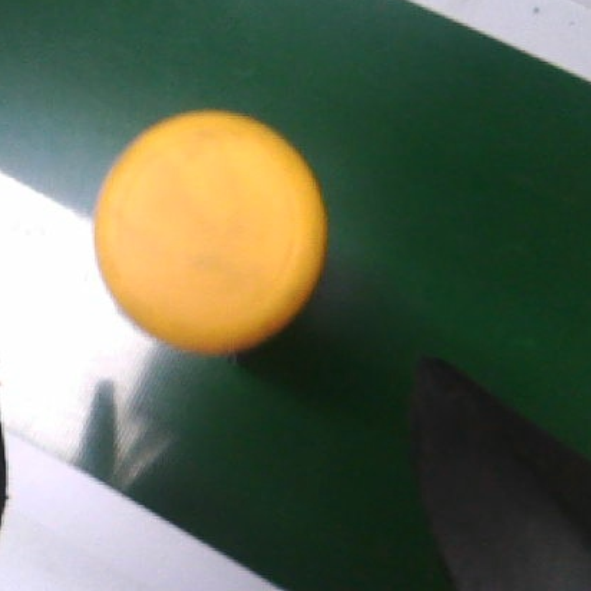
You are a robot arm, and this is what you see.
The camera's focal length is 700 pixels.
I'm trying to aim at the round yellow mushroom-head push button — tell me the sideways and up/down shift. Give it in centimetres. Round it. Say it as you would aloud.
Left: zero centimetres; up: four centimetres

